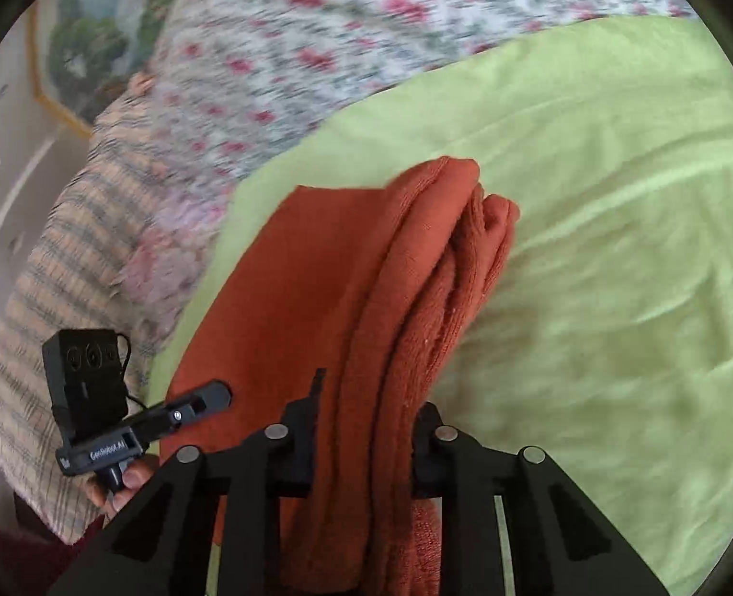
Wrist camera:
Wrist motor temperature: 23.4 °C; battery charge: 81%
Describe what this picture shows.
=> A black gripper holds a bunched-up reddish-orange cloth over a light green sheet, with floral and checked fabrics behind it and another gripper device held by a hand at the left.
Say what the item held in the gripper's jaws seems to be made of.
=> It seems to be made of a soft, fuzzy fabric.
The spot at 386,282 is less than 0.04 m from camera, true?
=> No
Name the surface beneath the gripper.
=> It is a surface covered with a slightly wrinkled, light green sheet.
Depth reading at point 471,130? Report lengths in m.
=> The depth is 0.221 m.
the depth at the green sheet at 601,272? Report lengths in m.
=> It's roughly 0.119 m from the lens.
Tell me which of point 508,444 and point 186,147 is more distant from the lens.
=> My answer is point 186,147.
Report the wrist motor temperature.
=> The wrist motor temperature is 23.4 °C.
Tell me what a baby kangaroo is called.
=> A baby kangaroo is called a joey.
